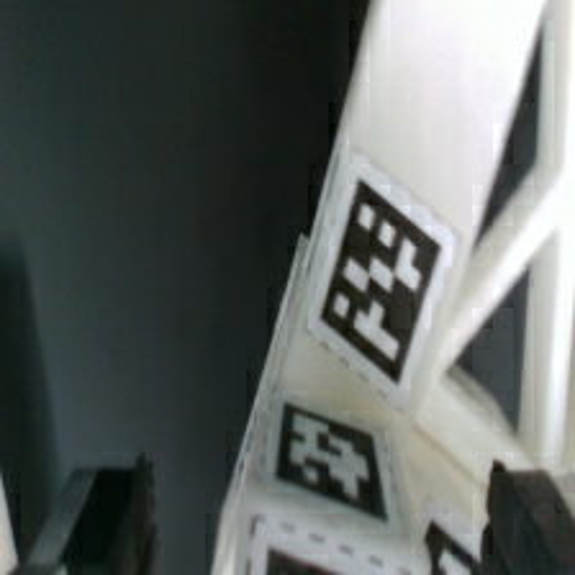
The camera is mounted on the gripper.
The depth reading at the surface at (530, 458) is 11 centimeters.
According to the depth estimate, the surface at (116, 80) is 19 centimeters from the camera.
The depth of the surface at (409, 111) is 9 centimeters.
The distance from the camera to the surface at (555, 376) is 11 centimeters.
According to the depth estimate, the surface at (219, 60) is 19 centimeters from the camera.
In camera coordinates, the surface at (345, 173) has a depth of 9 centimeters.
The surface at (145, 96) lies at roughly 19 centimeters from the camera.
